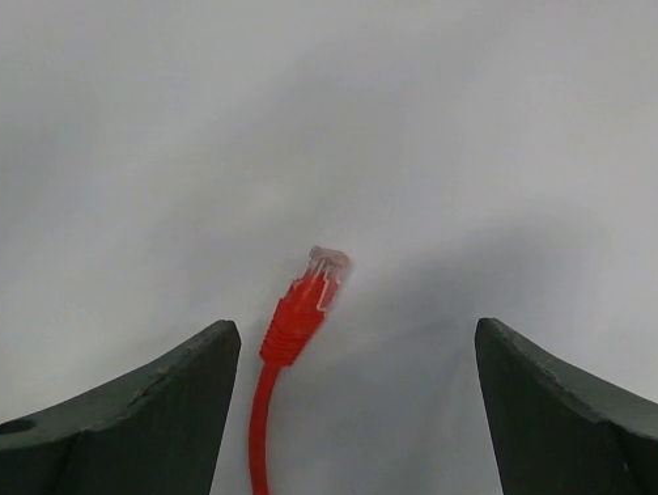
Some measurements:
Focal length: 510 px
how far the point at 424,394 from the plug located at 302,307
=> 0.048 m
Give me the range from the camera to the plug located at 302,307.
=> 0.156 m
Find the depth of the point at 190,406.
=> 0.112 m
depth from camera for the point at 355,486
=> 0.166 m
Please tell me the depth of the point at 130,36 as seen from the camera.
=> 0.172 m
